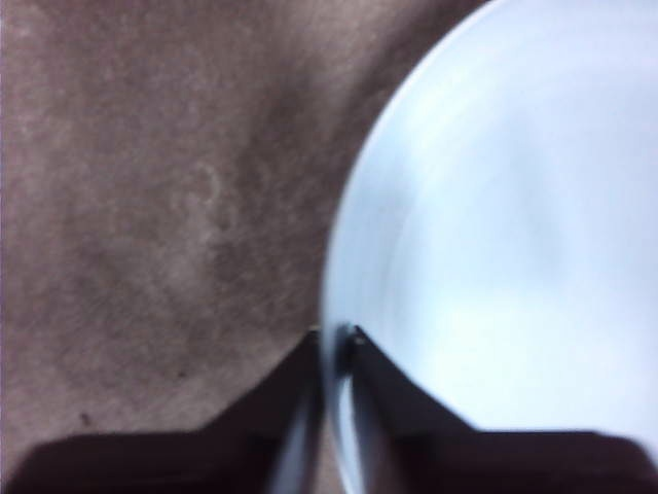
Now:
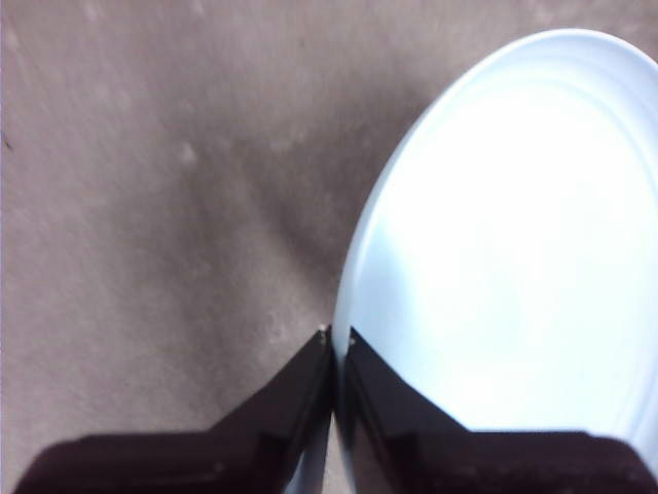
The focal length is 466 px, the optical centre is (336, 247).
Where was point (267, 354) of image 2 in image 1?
[206, 268]
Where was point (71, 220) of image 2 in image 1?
out of view
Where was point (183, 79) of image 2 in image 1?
out of view
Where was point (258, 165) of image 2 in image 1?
out of view
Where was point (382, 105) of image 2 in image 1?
out of view
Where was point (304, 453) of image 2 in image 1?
on the gripper
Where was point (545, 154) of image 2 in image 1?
out of view
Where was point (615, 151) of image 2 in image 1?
out of view
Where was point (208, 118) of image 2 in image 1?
out of view
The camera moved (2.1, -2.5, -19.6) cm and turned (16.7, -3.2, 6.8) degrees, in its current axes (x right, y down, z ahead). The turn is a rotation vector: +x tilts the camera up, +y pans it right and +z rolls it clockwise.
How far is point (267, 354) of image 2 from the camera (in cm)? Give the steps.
In image 1: (206, 268)
Lens distortion: small
Corrected for the turn = (206, 268) rotated by (-16.7, 3.2, -6.8) degrees = (238, 423)
Shift in y = 423 - 354 = 69 px
Pixels from centre = 423 - 247 = 176 px
Depth = (focal length * move down - pixels from centre * move ahead) / shift = (466 * (-2.5) - 176 * (-19.6)) / 69 = (-1165 - (-3449.6)) / 69 = 2284.6 / 69 = 33.1 cm
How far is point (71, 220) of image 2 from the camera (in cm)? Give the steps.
In image 1: out of view, so can't triangulate
Depth ~ 34.4 cm
